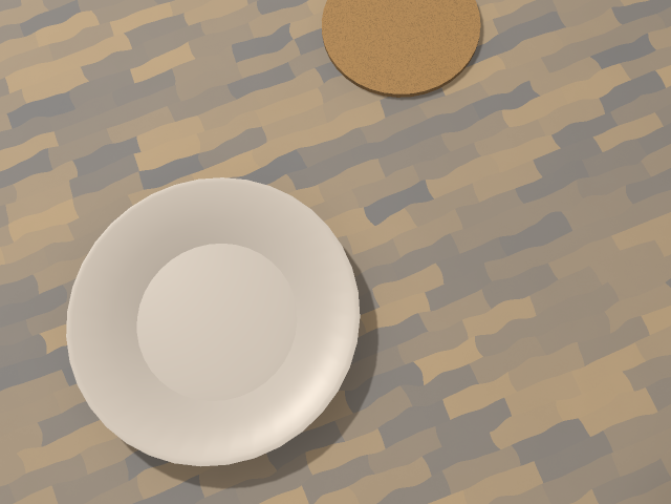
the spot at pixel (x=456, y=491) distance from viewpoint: 43.1 cm
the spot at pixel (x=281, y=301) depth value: 46.1 cm
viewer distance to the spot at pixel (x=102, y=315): 45.5 cm
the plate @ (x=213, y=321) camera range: 46.0 cm
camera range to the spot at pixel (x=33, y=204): 49.0 cm
